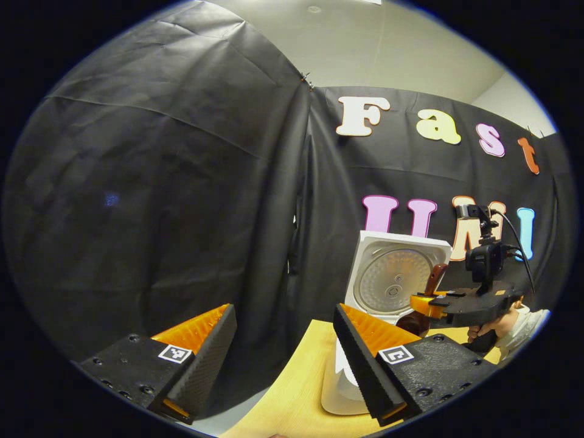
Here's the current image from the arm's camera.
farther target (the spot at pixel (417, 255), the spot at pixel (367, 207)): the spot at pixel (367, 207)
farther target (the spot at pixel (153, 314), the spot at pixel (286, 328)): the spot at pixel (286, 328)
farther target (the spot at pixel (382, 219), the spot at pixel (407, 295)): the spot at pixel (382, 219)
